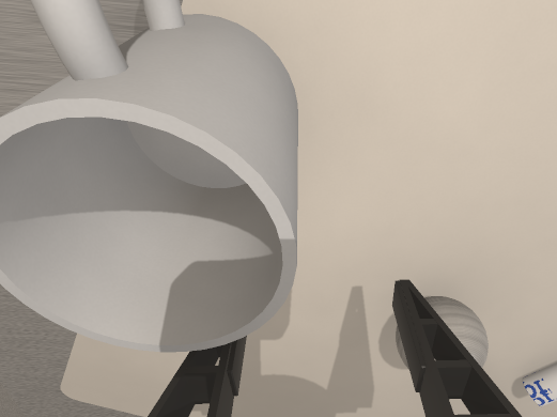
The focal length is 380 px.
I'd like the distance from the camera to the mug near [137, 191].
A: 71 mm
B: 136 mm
B
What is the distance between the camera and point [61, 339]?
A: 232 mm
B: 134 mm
A
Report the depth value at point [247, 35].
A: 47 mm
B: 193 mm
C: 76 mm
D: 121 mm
D
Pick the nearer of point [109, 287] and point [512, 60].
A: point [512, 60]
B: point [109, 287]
B
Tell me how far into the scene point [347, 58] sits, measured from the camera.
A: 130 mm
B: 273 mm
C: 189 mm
A
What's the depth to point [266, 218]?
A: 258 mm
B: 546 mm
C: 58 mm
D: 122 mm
D
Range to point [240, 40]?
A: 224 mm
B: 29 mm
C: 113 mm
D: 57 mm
C
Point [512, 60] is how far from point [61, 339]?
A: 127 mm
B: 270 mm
B
